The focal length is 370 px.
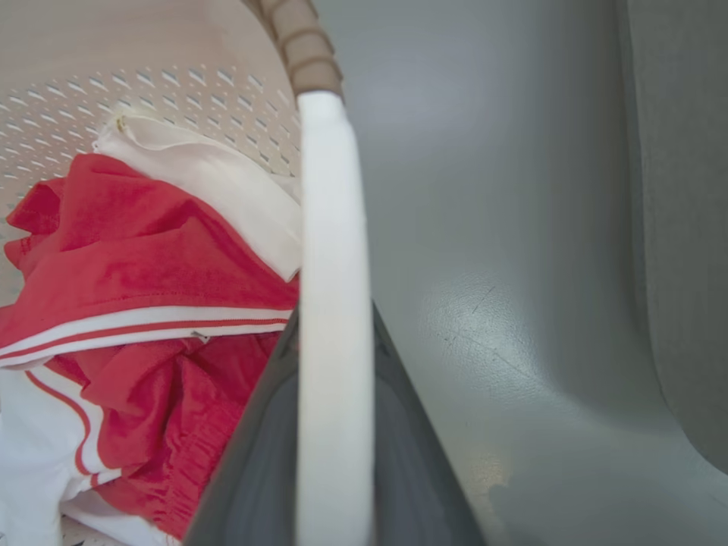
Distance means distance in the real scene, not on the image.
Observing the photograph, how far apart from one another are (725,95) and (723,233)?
0.230 ft

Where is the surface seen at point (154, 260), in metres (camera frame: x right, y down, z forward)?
(-0.095, -0.006, 0.160)

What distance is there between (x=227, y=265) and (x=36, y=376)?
0.11 metres

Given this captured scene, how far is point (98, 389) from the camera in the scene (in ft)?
0.50

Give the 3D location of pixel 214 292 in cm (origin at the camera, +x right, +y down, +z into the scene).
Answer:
(-7.1, 0.9, 17.1)

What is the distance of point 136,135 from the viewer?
0.584ft

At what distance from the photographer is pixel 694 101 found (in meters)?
0.19

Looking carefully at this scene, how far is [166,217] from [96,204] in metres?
0.03

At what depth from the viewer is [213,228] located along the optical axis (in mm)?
185

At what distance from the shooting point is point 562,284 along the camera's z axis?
0.845 ft

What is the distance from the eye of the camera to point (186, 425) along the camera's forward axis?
0.543 feet

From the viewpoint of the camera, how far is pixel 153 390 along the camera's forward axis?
0.17 metres

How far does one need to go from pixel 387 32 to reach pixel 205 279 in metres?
0.22

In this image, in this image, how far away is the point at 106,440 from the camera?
0.16 meters

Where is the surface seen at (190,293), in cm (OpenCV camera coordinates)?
(-8.0, 1.0, 16.4)

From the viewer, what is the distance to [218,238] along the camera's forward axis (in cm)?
18.9
